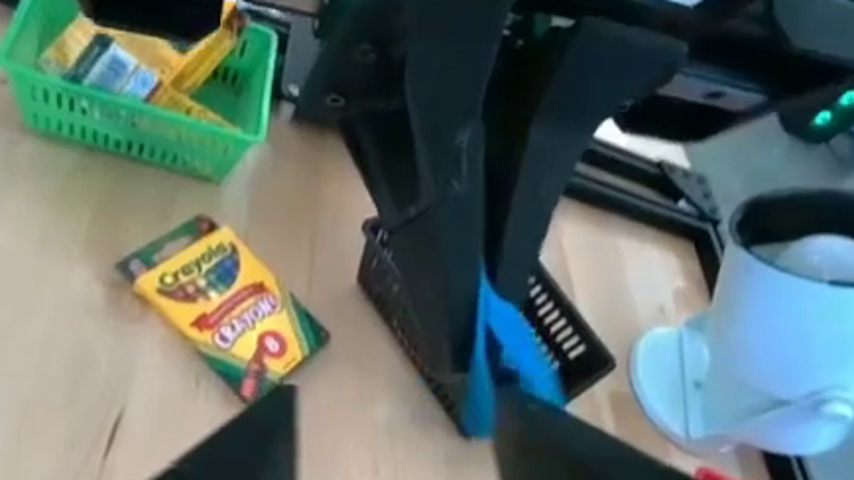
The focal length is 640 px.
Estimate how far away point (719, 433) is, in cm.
44.8
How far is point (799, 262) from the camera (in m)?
0.38
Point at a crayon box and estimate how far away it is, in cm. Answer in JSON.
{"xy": [225, 307], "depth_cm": 37.3}
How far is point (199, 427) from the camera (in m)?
0.34
